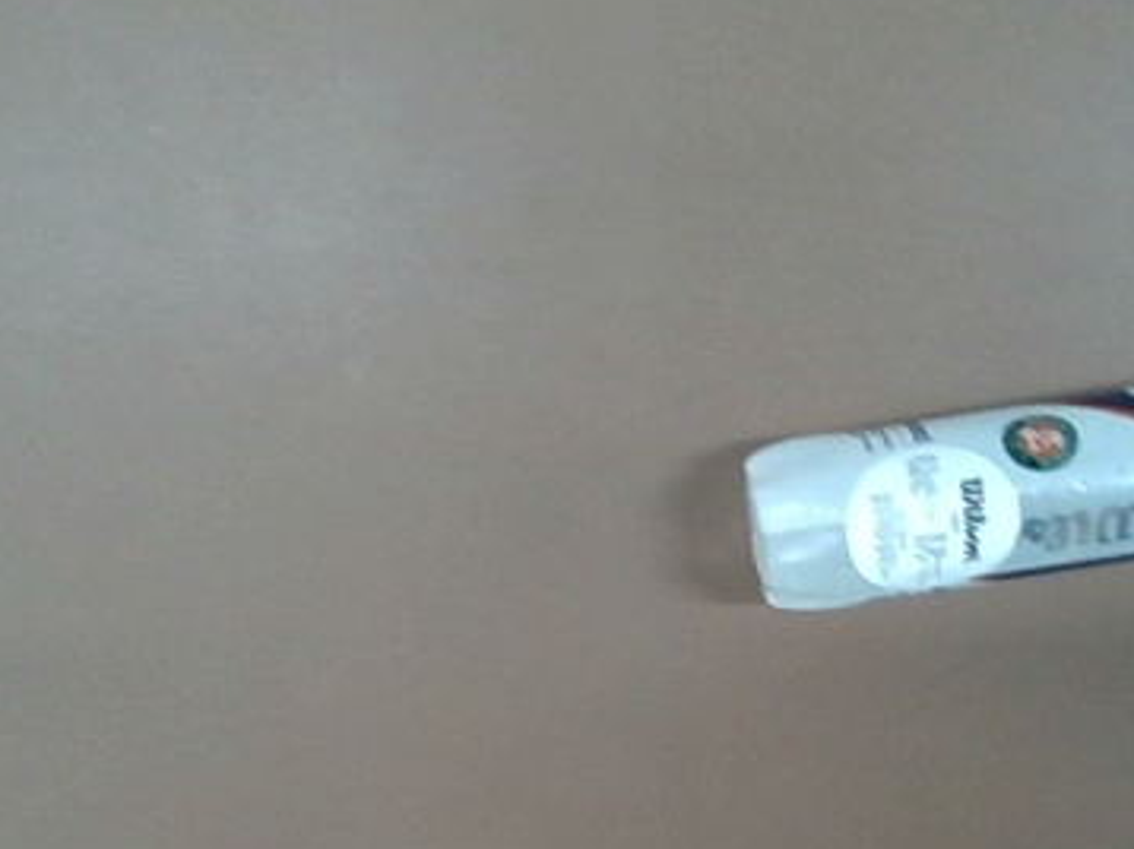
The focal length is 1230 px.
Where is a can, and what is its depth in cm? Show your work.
Location: (1075, 479)
Edges: (1007, 407), (1033, 570)
Size in pixels = sqrt((1033 - 1007)**2 + (570 - 407)**2) = 165 px
Physical size ~ 6.9 cm
Distance = focal length * physical size / size in pixels = 1230 * 6.9 / 165 = 51.4 cm
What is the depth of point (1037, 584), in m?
0.58
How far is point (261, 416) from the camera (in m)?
0.58
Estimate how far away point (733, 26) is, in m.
0.53
